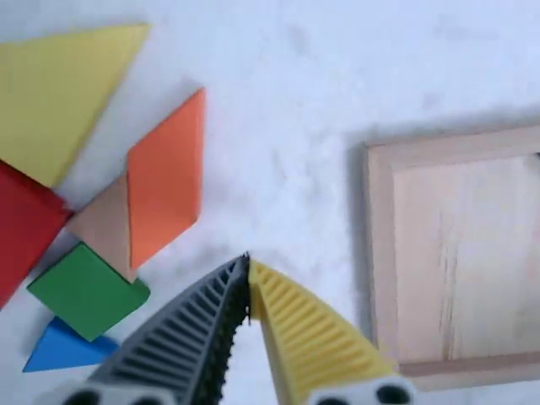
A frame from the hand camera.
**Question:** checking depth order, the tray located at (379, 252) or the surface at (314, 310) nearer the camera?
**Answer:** The closer one is the surface at (314, 310).

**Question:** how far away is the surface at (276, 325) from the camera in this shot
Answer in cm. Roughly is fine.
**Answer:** 10cm from the camera.

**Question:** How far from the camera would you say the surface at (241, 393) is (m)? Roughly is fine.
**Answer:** It's about 0.19m away.

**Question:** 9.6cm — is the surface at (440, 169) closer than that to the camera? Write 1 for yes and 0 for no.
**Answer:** 0

